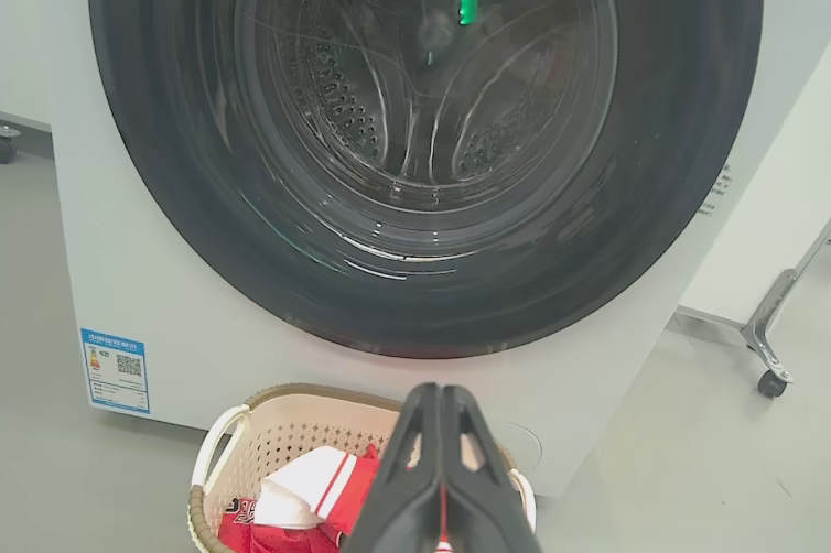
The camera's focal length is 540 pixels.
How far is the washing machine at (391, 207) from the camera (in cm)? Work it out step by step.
Real span: about 55.6 cm
Edges: (62, 207), (701, 207)
Span in the image = 701 - 62 = 639 px
Distance = focal length * real span / span in the image = 540 * 55.6 / 639 = 47.0 cm
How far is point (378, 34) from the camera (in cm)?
45.4
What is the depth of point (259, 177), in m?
0.466
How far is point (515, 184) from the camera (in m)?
0.488
